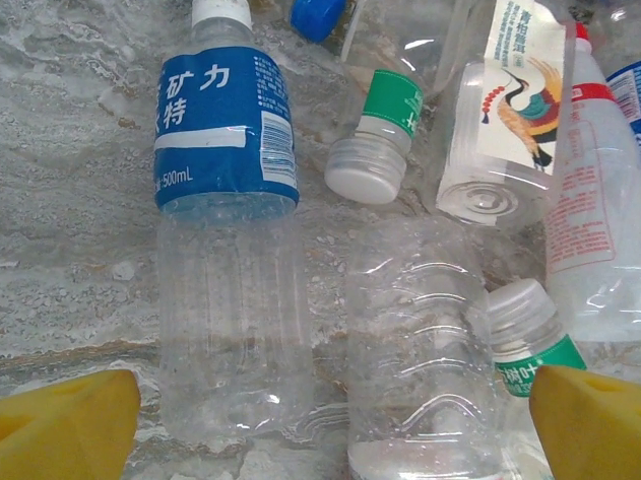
Operator: Under 3.6 in from the camera, the point at (349, 316)?
Robot: no
Operator: Say which is nearer to the lens: the blue-labelled bottle near (226, 190) or the point at (556, 299).
Robot: The blue-labelled bottle near (226, 190) is nearer the lens.
Operator: What's the 3D distance the blue-labelled bottle near (226, 190) to the point at (72, 348) in inches?
Robot: Roughly 4.4 in in a straight line.
